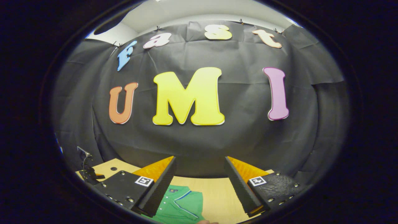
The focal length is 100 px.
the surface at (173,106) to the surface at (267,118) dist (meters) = 0.490
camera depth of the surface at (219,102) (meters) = 0.475
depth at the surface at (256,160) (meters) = 0.438
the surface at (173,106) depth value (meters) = 0.491
